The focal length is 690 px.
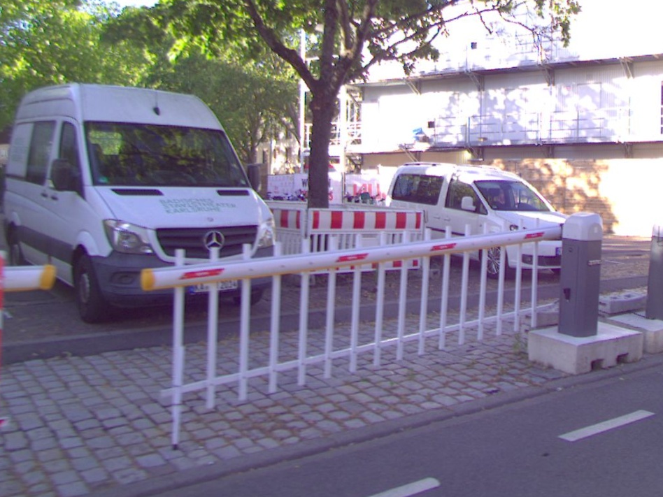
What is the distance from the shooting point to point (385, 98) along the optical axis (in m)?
29.8

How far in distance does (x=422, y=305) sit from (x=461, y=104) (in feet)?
65.3

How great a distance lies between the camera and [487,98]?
26573 millimetres

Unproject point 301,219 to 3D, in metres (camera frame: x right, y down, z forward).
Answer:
(-0.39, -0.39, 10.03)

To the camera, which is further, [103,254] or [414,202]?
[414,202]

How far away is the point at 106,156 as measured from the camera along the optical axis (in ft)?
30.2

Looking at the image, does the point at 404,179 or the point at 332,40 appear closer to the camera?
the point at 332,40

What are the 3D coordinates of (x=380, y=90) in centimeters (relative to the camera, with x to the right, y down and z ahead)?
(217, -661, 2992)

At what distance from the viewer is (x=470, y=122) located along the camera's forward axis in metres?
27.1

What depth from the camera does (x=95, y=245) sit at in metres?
7.52

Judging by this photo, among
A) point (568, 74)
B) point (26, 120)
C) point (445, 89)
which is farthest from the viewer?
point (445, 89)

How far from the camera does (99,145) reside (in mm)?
8825

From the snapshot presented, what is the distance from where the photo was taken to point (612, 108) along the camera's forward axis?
2333 cm

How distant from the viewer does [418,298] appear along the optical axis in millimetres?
9288

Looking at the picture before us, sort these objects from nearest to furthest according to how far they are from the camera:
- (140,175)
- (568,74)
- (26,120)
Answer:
(140,175)
(26,120)
(568,74)

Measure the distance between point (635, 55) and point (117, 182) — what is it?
20.3 meters

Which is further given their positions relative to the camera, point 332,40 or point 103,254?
point 332,40

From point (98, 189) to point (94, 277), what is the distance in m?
0.88

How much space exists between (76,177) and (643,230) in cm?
1890

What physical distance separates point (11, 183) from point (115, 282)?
13.4 ft

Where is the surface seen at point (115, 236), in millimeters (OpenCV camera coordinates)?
(-2060, -131, 7306)

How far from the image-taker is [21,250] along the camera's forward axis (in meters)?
10.2

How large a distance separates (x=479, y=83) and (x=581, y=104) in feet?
14.3
